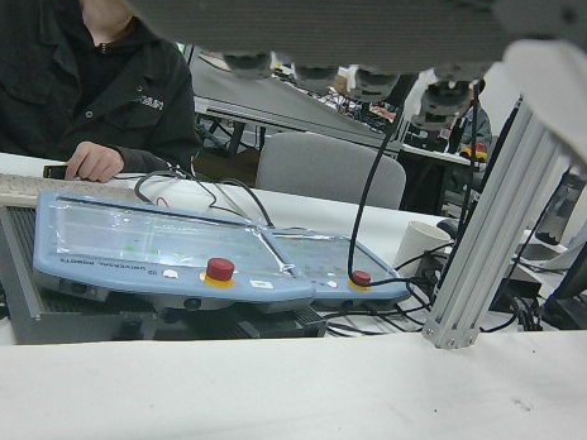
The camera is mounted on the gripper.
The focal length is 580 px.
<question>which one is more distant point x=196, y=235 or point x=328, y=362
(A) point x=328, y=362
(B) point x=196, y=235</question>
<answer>B</answer>
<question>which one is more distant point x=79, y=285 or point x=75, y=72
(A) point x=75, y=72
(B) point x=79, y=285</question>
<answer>A</answer>
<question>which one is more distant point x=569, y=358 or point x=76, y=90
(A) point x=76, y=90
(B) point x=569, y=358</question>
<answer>A</answer>
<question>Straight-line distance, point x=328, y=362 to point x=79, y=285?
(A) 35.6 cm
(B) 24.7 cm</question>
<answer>B</answer>
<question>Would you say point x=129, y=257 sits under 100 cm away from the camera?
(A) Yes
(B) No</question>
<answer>A</answer>
